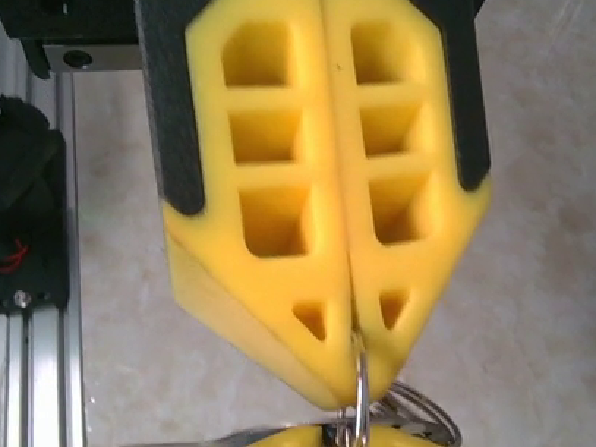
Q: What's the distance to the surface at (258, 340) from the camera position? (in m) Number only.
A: 0.090
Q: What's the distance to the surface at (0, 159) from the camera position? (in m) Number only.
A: 0.455
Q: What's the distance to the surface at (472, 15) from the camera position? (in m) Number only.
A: 0.093
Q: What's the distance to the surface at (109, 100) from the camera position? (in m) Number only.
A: 0.653
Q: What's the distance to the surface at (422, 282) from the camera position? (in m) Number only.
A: 0.087
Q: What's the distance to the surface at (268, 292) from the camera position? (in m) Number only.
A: 0.082
